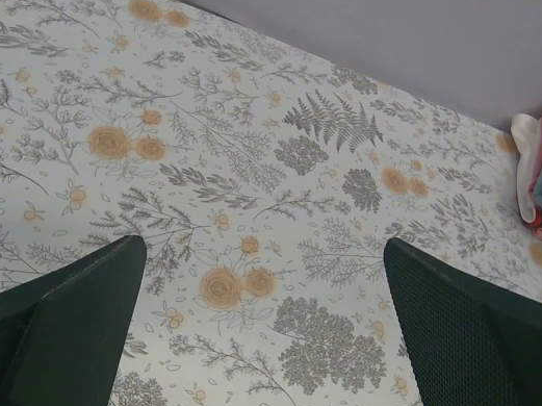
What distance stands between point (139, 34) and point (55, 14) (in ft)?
0.30

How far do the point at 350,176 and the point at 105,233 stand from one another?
0.30 m

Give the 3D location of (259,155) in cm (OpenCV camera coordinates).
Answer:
(-1.3, -5.5, 47.3)

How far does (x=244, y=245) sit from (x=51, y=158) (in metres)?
0.20

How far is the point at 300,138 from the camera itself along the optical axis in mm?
510

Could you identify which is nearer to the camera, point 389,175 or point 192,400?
point 192,400

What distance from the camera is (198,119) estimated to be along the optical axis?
45.9 cm

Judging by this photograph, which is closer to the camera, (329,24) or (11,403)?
(11,403)

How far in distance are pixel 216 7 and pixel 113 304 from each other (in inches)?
21.08

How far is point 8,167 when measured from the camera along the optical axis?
35.3cm

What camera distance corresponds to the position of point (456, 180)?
602 mm

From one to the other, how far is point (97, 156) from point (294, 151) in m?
0.23

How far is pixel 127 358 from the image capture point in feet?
1.08

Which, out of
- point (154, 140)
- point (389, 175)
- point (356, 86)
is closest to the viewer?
point (154, 140)

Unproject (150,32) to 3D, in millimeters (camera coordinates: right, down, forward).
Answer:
(-146, -206, 486)

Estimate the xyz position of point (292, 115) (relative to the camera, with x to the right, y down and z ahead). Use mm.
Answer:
(28, -113, 523)

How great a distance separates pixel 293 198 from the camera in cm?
46.7

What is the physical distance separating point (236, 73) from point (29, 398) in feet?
1.57

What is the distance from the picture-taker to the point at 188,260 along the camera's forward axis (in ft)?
1.26

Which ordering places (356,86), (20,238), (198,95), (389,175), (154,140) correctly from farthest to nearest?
(356,86) > (389,175) > (198,95) > (154,140) > (20,238)

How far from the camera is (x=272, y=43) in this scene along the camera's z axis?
567 millimetres

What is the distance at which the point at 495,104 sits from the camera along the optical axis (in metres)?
0.69

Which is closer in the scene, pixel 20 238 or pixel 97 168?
pixel 20 238
